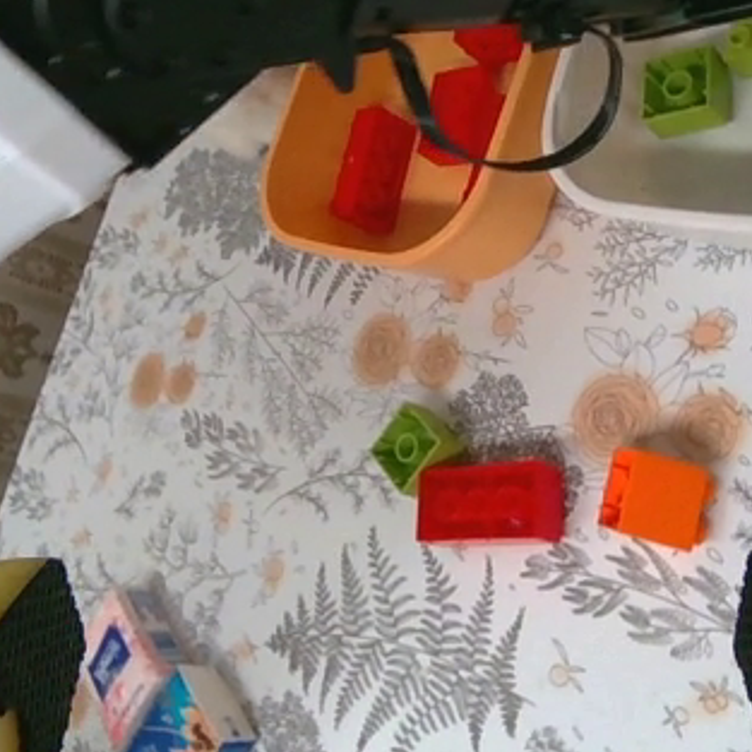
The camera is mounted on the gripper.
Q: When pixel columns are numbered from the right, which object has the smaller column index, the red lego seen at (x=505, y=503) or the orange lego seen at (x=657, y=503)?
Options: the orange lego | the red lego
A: the orange lego
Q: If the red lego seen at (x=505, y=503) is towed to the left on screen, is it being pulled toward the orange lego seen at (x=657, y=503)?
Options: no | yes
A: no
